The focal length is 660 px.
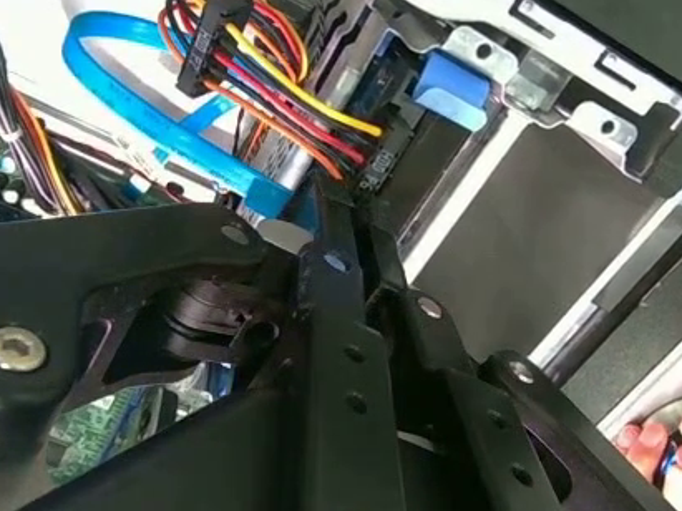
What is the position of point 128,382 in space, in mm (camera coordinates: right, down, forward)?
(-34, 20, 102)

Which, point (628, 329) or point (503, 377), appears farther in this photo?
point (628, 329)

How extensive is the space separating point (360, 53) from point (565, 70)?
4.7 centimetres

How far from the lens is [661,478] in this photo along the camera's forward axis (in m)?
0.405

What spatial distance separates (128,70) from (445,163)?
0.189 meters

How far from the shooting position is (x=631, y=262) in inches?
6.50

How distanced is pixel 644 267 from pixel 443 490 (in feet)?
0.338

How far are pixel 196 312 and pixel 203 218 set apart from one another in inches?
0.62

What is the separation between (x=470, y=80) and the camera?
0.151m

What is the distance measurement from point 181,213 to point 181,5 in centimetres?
7.5

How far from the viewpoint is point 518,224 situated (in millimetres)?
250

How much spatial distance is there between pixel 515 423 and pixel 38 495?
6.3 cm

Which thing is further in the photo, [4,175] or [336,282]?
[4,175]

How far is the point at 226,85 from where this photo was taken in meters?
0.158

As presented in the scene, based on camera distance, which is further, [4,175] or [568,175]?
[4,175]

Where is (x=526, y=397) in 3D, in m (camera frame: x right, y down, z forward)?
(0.031, 0.024, 0.114)

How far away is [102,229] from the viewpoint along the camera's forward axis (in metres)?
0.092

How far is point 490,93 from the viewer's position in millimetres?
155

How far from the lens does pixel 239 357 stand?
0.111 metres

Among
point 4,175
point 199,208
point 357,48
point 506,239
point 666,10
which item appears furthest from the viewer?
point 4,175

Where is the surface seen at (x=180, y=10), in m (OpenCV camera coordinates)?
(-0.039, -0.059, 0.157)

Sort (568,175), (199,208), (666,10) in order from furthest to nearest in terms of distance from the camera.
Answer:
(568,175)
(666,10)
(199,208)

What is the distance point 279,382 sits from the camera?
0.090 meters
